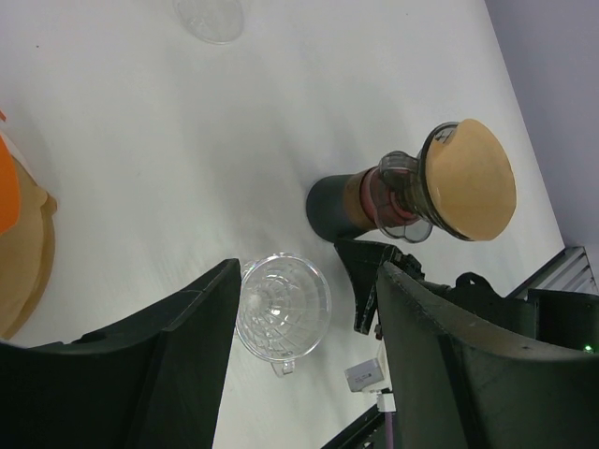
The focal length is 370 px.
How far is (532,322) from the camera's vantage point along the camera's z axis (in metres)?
0.274

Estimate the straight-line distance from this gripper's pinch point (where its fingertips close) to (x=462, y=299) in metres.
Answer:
0.201

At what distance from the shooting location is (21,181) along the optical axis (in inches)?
12.26

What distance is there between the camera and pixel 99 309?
1.159 feet

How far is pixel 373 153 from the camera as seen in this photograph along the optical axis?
0.541 meters

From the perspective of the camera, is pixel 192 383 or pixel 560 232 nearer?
pixel 192 383

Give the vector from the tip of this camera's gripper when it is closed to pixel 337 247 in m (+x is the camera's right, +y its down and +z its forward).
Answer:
(0.039, 0.008, 0.296)

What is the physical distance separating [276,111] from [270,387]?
13.38 inches

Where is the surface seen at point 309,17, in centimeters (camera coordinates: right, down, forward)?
(0.7, -29.4, 51.3)

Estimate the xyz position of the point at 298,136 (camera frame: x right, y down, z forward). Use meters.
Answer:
(-0.008, -0.117, 0.482)

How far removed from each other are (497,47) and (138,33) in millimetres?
674

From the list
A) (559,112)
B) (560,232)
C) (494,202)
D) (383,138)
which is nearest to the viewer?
(494,202)

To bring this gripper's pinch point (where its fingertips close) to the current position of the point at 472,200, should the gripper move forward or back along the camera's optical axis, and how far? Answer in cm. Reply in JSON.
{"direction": "forward", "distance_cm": 14.3}

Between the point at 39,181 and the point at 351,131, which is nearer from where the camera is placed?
the point at 39,181

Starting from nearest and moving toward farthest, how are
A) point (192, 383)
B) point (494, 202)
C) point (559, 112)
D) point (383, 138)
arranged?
point (192, 383) < point (494, 202) < point (383, 138) < point (559, 112)

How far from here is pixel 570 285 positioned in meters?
0.755

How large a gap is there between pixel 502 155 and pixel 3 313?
1.438 ft

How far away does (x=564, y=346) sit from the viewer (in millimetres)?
306

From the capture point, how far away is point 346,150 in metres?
0.518

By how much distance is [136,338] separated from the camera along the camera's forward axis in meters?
0.073

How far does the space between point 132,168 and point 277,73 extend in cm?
22.4

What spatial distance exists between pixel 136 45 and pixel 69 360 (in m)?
0.440

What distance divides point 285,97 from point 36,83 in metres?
0.271

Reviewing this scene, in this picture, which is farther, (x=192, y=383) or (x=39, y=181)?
(x=39, y=181)

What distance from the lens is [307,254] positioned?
0.470m

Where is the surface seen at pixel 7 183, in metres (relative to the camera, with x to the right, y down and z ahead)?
(-0.231, -0.032, 0.280)

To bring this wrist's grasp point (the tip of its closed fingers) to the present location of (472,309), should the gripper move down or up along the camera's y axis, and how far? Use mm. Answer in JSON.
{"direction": "down", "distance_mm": 48}
